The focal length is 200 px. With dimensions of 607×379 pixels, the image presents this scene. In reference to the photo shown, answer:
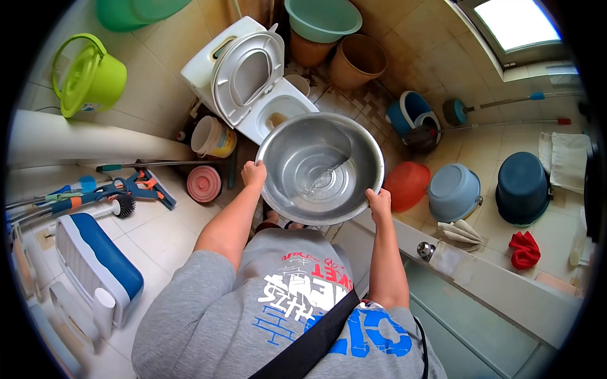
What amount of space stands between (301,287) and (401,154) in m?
1.569

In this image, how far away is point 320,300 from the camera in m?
0.273

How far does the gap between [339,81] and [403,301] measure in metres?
1.290

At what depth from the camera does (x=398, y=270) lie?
0.408 meters

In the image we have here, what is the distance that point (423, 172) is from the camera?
1114 mm

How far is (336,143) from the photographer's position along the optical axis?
71.8cm

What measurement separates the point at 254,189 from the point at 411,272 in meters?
0.614

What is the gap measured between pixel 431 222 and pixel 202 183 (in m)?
1.307

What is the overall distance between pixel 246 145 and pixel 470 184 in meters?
1.369

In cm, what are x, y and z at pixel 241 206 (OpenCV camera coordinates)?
(-14.5, 3.1, 43.5)

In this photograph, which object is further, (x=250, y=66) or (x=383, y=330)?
(x=250, y=66)

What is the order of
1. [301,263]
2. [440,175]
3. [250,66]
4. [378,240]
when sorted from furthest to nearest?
[440,175] → [250,66] → [378,240] → [301,263]

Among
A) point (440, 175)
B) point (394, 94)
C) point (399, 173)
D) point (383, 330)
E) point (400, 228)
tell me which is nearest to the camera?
point (383, 330)

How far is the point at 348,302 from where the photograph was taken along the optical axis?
292 mm

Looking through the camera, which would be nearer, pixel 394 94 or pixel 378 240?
pixel 378 240

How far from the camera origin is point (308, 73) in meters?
1.249

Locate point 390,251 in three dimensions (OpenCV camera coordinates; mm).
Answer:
(221, 148, 444)

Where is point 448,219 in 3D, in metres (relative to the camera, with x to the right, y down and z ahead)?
(0.736, 0.135, 0.782)

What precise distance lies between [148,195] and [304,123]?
2.340ft

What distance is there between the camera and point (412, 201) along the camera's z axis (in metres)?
1.113

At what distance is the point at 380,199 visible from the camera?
526 millimetres

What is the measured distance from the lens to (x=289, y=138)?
2.275ft

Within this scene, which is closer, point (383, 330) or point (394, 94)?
point (383, 330)
